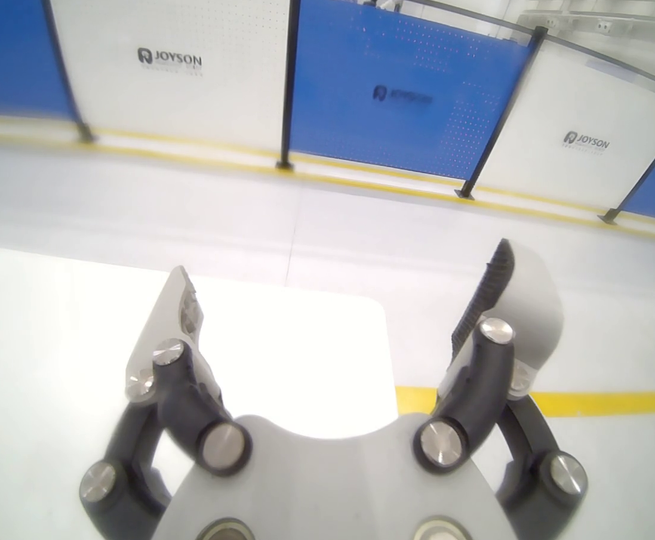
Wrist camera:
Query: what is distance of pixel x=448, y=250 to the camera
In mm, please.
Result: 1617
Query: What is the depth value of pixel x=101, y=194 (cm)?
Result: 159.6
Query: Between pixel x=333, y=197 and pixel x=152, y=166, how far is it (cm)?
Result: 117.3
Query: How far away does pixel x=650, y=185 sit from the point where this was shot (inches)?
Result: 79.4
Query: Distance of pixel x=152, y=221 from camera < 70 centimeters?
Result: no
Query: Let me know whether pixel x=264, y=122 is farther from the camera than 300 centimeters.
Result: no
